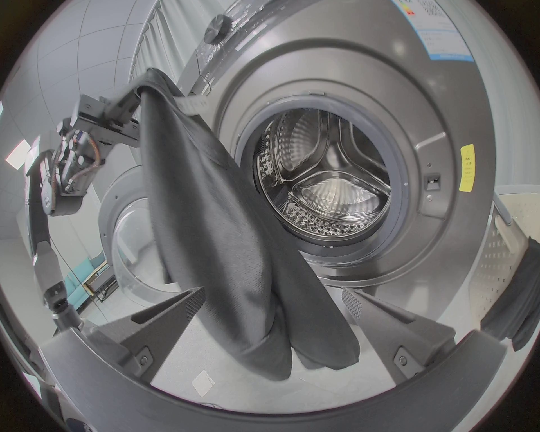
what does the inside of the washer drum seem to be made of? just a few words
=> shiny perforated metal
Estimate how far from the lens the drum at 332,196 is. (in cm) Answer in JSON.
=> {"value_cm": 52.3}
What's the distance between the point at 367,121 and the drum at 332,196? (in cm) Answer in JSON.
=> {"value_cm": 41.1}
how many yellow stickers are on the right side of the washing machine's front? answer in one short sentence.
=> there is one yellow sticker there.
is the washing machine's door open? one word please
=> yes
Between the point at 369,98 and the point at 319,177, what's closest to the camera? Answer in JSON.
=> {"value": "point at 369,98"}
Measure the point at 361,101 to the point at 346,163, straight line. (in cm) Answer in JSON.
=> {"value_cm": 33.2}
